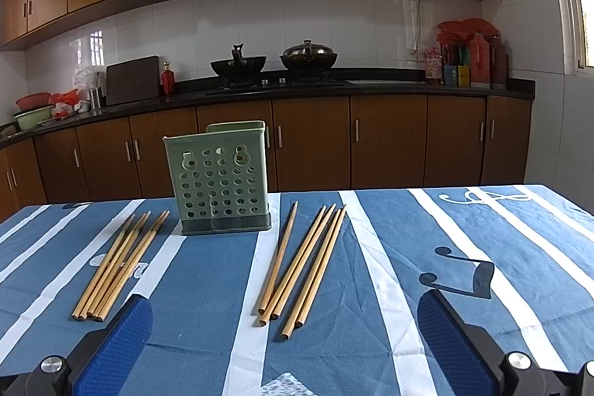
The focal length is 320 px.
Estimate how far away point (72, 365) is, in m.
0.065
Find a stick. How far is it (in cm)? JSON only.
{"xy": [285, 239], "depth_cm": 40.3}
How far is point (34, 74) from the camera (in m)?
1.863
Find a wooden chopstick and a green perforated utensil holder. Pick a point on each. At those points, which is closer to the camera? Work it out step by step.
Wooden chopstick: pixel (279, 291), depth ~ 30.6 cm
Green perforated utensil holder: pixel (218, 167), depth ~ 40.2 cm
Depths: 30.6 < 40.2
Closer to the camera: wooden chopstick
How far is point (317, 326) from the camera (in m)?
0.265
